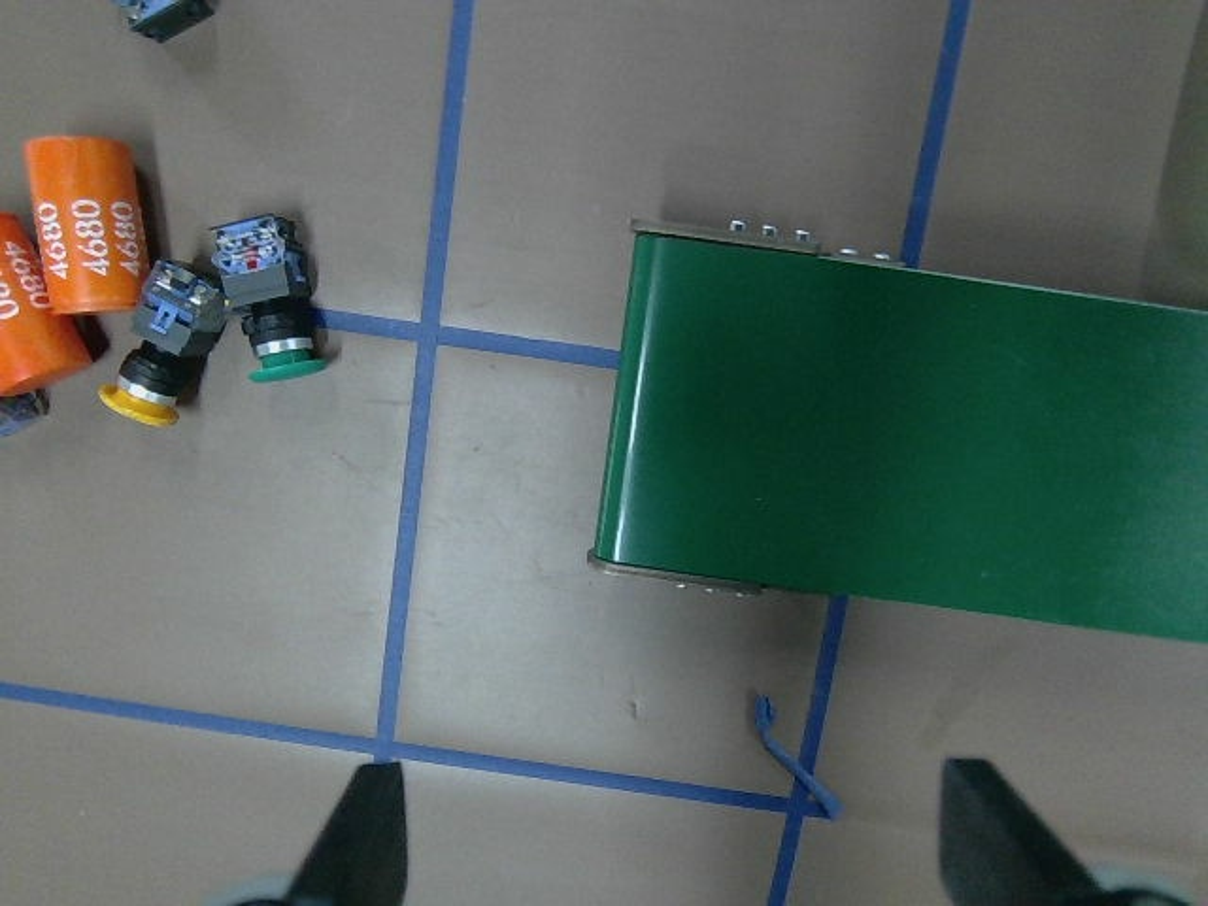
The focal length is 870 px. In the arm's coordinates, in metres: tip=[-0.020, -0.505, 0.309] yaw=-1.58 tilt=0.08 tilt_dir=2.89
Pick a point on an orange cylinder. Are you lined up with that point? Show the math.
Orange cylinder: at (82, 174)
Going straight down, the gripper lands at: (646, 487)
Offset right in the picture ≈ -0.262 m
Offset up in the picture ≈ 0.145 m
Picture right, in the arm's axes = (cos(yaw), sin(yaw)) = (cos(-1.58), sin(-1.58)) = (-0.009, -1.000)
Picture up, in the arm's axes = (-sin(yaw), cos(yaw)) = (1.000, -0.009)
Move = offset right × picture right + offset up × picture up = -0.262 × (-0.009, -1.000) + 0.145 × (1.000, -0.009) = (0.147, 0.261) m
New position = tip + move = (-0.020, -0.505) + (0.147, 0.261) = (0.127, -0.244) m
Distance to move = √(0.147² + 0.261²) = 0.300 m
Lined up (within 0.02 m)? 0.300 ≥ 0.02, so no
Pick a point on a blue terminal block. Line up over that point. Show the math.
Blue terminal block: at (261, 263)
Going straight down, the gripper lands at: (646, 487)
Offset right in the picture ≈ -0.186 m
Offset up in the picture ≈ 0.103 m
Picture right, in the arm's axes = (cos(yaw), sin(yaw)) = (cos(-1.58), sin(-1.58)) = (-0.009, -1.000)
Picture up, in the arm's axes = (-sin(yaw), cos(yaw)) = (1.000, -0.009)
Move = offset right × picture right + offset up × picture up = -0.186 × (-0.009, -1.000) + 0.103 × (1.000, -0.009) = (0.105, 0.185) m
New position = tip + move = (-0.020, -0.505) + (0.105, 0.185) = (0.085, -0.320) m
Distance to move = √(0.105² + 0.185²) = 0.213 m
Lined up before the move (within 0.02 m)? 0.213 ≥ 0.02, so no
